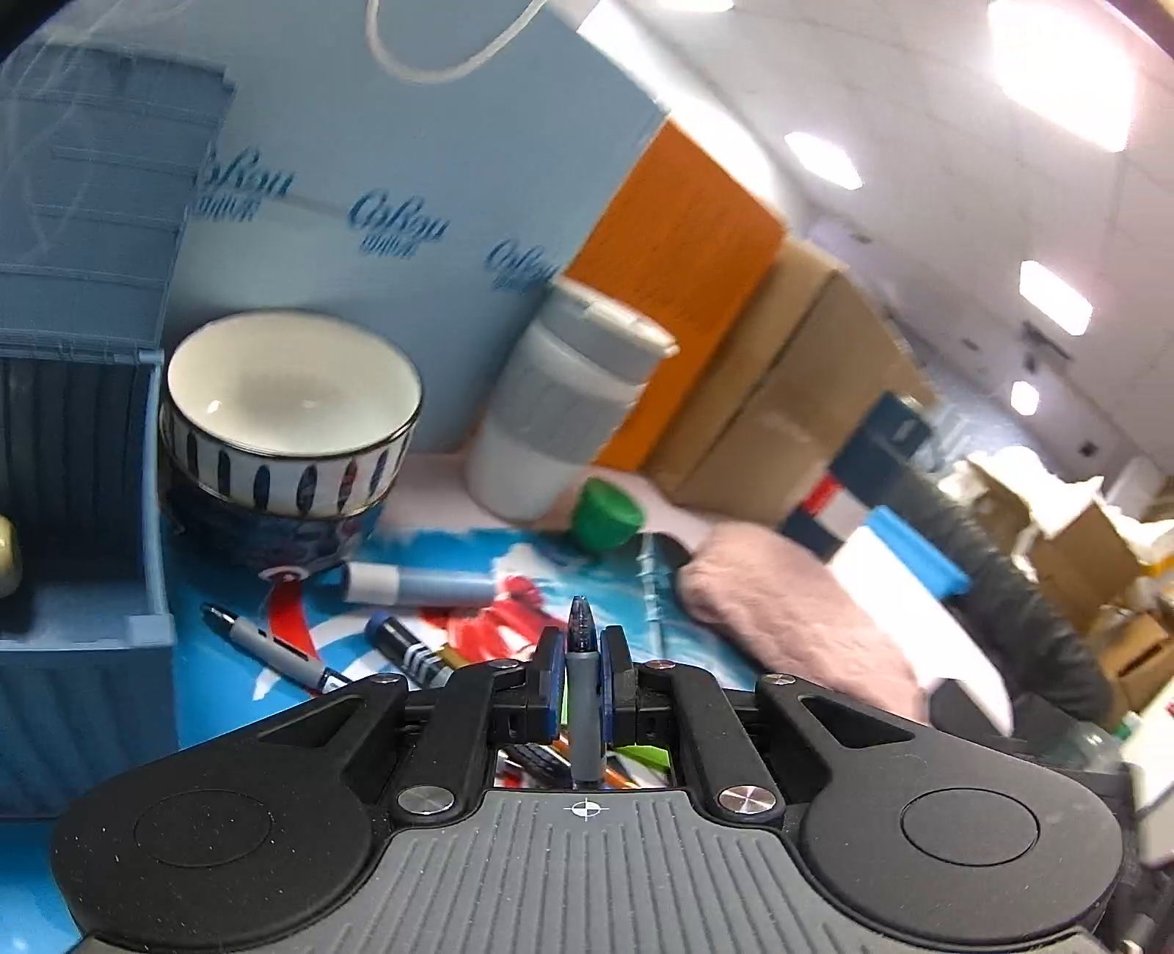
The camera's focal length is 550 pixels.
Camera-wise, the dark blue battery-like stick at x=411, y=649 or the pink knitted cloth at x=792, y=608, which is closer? The dark blue battery-like stick.
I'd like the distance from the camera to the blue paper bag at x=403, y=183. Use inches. Approximately 8.0 inches.
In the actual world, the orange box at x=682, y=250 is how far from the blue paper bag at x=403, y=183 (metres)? Approximately 0.244 metres.
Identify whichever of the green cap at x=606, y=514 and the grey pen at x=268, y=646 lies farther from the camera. The green cap.
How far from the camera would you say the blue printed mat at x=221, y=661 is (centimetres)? Approximately 16.0 centimetres.
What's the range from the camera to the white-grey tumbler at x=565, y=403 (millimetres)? Approximately 301 millimetres.
